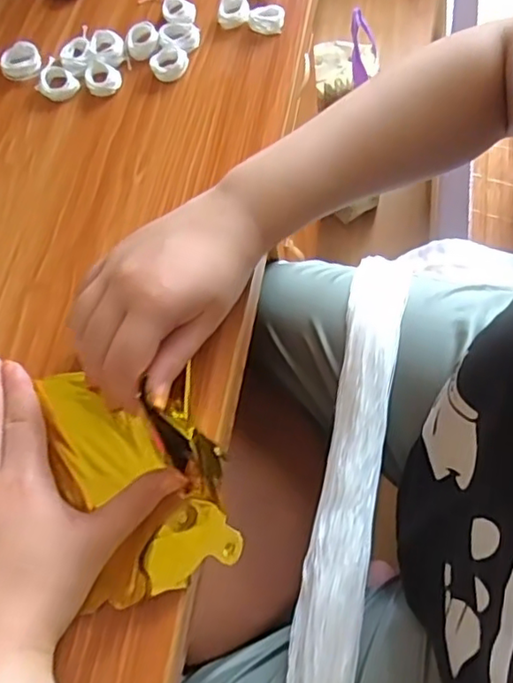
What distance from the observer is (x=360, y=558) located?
0.552m

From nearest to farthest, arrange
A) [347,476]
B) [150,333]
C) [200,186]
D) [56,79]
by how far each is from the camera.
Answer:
[150,333]
[200,186]
[56,79]
[347,476]

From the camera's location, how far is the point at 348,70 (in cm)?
111.9

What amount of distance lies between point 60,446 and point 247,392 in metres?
0.279

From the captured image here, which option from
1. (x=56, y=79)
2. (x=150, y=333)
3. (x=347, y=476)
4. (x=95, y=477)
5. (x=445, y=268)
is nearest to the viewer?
(x=150, y=333)

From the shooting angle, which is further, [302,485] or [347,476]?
[302,485]

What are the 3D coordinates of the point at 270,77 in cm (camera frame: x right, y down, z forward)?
(1.0, -21.8, 46.6)

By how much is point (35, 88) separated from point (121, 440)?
0.948 feet

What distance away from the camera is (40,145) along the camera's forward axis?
46.7 centimetres

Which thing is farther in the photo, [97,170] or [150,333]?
[97,170]

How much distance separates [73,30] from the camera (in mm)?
498

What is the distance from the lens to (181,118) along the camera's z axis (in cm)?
45.8

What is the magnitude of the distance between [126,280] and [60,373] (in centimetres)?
9.4

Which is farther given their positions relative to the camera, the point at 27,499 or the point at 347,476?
the point at 347,476

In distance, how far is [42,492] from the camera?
1.192ft

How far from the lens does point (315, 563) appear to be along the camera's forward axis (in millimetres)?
562

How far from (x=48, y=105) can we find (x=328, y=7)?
1108mm

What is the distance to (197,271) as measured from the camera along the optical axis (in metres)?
0.350

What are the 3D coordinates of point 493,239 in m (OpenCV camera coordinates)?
(0.321, -0.137, 0.766)

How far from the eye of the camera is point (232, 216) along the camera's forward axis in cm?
36.3

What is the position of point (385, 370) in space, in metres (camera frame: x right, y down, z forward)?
(0.125, 0.026, 0.579)

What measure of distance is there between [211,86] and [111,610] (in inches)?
14.11

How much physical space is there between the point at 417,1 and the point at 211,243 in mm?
1295
